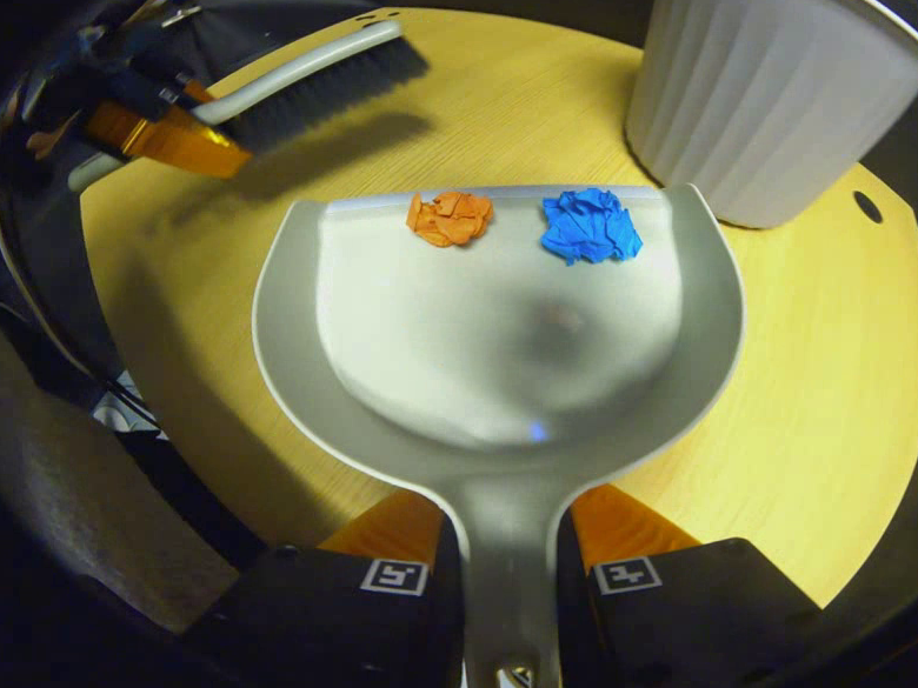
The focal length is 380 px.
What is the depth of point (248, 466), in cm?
16.6
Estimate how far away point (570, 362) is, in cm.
16.6
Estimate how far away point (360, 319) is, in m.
0.18
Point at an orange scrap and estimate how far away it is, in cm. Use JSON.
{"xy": [452, 220], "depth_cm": 18.4}
